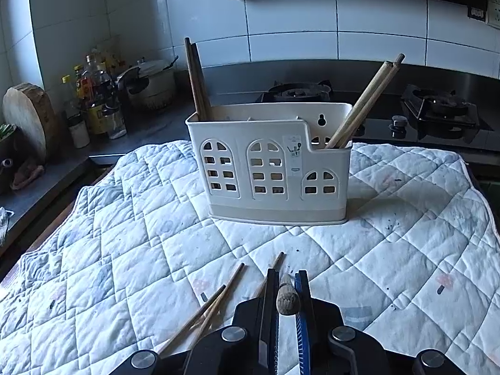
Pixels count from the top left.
Input: Which of the image's two halves, right or left, should you print if you want the part of the white quilted cloth at x=418, y=269 out of the print?
Output: left
Input: Is the left half of the image free of the part of the white quilted cloth at x=418, y=269?
Output: yes
Input: Is it false that the pot at x=149, y=85 sits left of the photo's centre?
Output: no
